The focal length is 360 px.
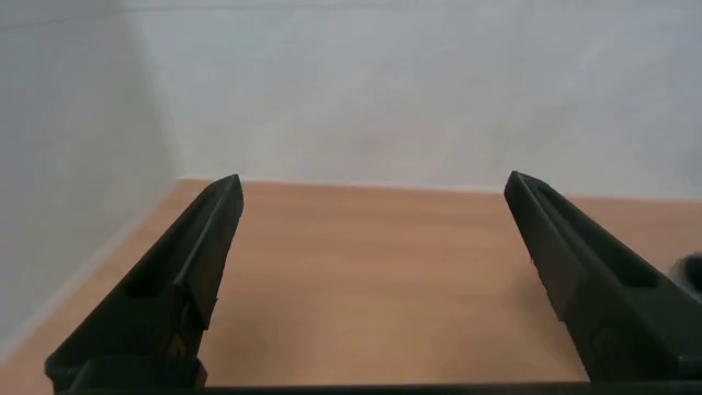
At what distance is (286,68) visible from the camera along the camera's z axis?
74.7 cm

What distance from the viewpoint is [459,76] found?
72.1 centimetres

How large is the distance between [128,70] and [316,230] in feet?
1.652

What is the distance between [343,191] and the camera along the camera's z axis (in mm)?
860

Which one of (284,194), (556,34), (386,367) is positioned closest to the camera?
(386,367)

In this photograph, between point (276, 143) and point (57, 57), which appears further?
point (276, 143)

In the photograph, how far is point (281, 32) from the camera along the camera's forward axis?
707 mm

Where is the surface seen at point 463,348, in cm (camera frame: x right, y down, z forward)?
(16.6, 21.8, 51.7)

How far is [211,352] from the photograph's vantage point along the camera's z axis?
50.4 centimetres

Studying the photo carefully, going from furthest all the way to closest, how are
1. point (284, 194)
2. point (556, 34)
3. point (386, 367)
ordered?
point (284, 194)
point (556, 34)
point (386, 367)

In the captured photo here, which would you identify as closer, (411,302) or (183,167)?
(411,302)

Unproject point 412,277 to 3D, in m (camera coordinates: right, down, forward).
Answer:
(0.113, 0.138, 0.634)

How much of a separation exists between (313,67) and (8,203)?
55.9 centimetres

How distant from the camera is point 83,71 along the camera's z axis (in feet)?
2.033

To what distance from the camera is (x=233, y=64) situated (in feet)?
2.469

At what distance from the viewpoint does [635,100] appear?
0.716 metres

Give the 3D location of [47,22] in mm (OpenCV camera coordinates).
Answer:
(-468, -273, 547)

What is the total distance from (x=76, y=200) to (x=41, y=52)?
0.247m

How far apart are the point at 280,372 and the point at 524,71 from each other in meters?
0.697

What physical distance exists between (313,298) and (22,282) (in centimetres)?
45.6

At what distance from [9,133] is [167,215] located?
0.994ft

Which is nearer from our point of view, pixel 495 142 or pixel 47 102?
pixel 47 102

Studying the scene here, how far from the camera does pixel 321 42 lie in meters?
0.710
